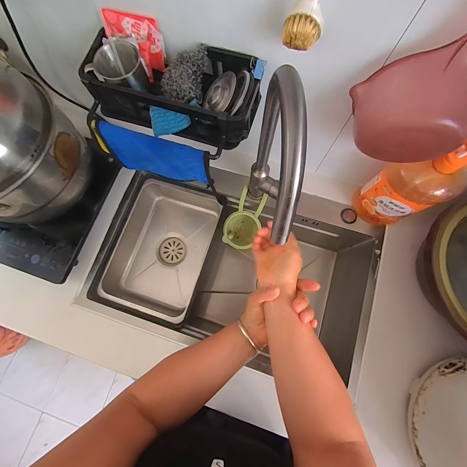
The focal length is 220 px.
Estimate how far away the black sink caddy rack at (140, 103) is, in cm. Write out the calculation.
Edges: (83, 59), (258, 109)
Real size ~ 30.9 cm
Size in the image = sqrt((258 - 83)**2 + (109 - 59)**2) = 182 px
Distance = focal length * real size / size in the image = 220 * 30.9 / 182 = 37.4 cm
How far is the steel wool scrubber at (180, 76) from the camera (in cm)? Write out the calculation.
Edges: (187, 48), (187, 103)
Real size ~ 9.2 cm
Size in the image = 103 - 48 = 55 px
Distance = focal length * real size / size in the image = 220 * 9.2 / 55 = 36.8 cm
